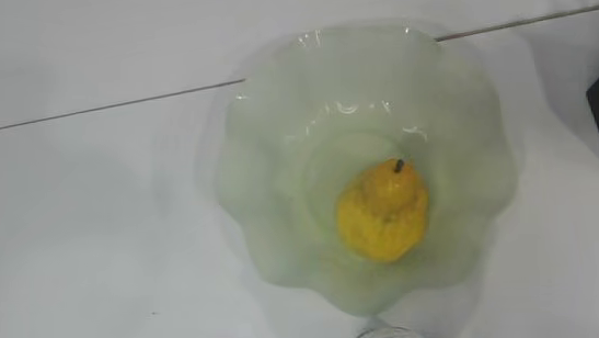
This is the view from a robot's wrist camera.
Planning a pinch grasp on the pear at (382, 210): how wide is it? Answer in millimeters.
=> ~71 mm
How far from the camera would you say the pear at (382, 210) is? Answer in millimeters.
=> ~368 mm
